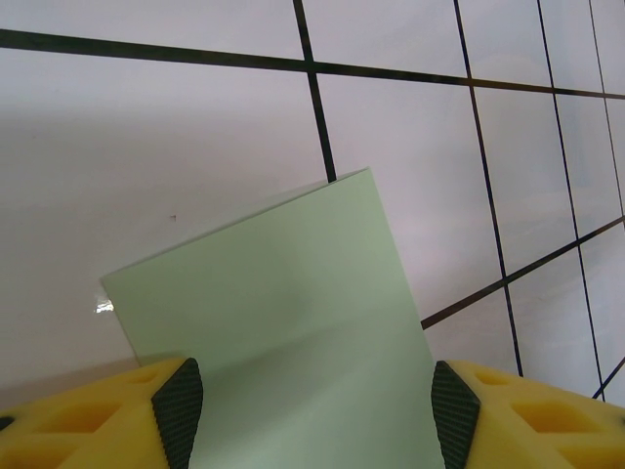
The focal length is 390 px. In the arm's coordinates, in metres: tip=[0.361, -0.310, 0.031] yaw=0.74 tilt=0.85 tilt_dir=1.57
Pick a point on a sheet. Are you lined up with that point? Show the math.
Sheet: pixel (293, 322)
Spot straight below the gripper: (268, 362)
Offset right in the picture ≈ 0.008 m
Offset up in the picture ≈ 0.012 m
Picture right, in the arm's axes = (cos(yaw), sin(yaw)) = (cos(0.74), sin(0.74)) = (0.738, 0.674)
Picture up, in the arm's axes = (-sin(yaw), cos(yaw)) = (-0.674, 0.738)
Move = offset right × picture right + offset up × picture up = 0.008 × (0.738, 0.674) + 0.012 × (-0.674, 0.738) = (-0.002, 0.014) m
Target = tip + move = (0.361, -0.310) + (-0.002, 0.014) = (0.359, -0.296) m
Length of the move = √((-0.002)² + 0.014²) = 0.014 m
Lined up (within 0.02 m)? 0.014 < 0.02, so yes
